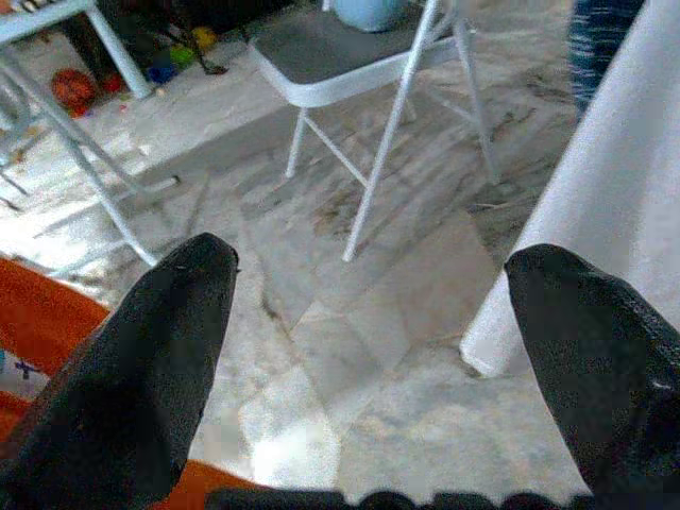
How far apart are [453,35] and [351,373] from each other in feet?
2.156

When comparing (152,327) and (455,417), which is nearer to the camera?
(152,327)

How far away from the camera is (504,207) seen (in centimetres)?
98.2

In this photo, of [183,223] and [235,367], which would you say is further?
[183,223]

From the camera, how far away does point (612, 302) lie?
0.070 metres

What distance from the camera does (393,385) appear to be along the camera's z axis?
781 millimetres

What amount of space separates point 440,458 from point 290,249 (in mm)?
572

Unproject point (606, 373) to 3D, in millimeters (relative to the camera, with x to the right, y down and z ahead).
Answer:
(42, 19, 68)

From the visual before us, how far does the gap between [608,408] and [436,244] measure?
90.7cm

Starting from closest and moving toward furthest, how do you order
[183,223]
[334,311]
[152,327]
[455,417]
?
[152,327], [455,417], [334,311], [183,223]

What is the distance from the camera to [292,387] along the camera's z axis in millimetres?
821

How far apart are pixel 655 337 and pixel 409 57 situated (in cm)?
78.5

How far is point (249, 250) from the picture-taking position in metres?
1.086

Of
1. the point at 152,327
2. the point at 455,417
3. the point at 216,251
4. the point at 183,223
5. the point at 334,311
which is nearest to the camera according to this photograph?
the point at 152,327

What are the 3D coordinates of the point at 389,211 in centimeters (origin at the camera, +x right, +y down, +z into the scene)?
(12.1, -9.3, 106.0)

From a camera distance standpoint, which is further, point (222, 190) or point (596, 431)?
point (222, 190)

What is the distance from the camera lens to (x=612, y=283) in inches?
2.90

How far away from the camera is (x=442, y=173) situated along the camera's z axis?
111.4cm

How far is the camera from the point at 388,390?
2.547ft

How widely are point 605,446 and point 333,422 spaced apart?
2.455ft

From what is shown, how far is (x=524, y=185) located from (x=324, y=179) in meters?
0.517

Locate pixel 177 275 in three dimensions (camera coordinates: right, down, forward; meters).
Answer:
(-0.028, 0.004, 0.074)

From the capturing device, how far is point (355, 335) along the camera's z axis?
86.1cm
